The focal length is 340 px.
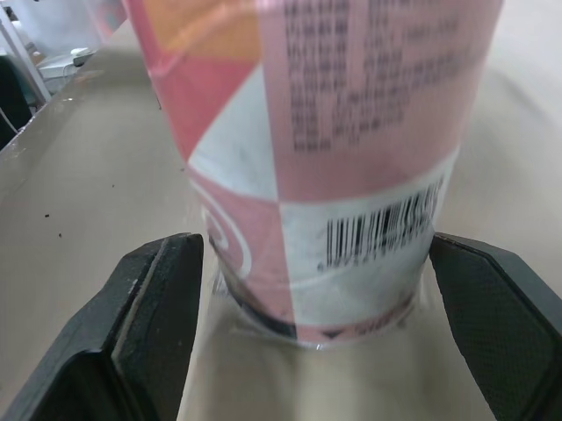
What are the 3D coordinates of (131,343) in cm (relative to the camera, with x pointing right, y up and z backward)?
(-2.5, -2.2, -5.6)

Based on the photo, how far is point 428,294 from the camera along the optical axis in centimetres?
9.6

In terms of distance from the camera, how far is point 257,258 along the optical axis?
7.2 cm

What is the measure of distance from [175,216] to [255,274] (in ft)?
0.187

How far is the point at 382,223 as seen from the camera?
0.063m

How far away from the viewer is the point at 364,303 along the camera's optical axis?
78mm

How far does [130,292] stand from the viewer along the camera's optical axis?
2.48 inches

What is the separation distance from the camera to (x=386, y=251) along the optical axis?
0.226 ft

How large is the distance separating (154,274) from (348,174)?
0.140 ft

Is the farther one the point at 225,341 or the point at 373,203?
the point at 225,341

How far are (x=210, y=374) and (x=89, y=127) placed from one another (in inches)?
5.76

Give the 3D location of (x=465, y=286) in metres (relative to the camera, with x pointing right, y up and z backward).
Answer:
(0.043, -0.018, -0.079)

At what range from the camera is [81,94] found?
20.5 cm

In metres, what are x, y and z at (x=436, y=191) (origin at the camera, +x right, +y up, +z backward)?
(0.030, 0.004, -0.066)

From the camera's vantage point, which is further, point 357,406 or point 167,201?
point 167,201

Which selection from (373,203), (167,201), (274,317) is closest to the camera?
(373,203)

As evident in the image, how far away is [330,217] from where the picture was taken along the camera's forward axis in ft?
0.201

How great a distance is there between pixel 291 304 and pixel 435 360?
38mm

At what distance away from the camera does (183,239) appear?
8.3 centimetres

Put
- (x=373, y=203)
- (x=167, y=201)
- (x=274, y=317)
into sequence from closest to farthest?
(x=373, y=203) → (x=274, y=317) → (x=167, y=201)

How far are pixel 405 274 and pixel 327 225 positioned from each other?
28 millimetres
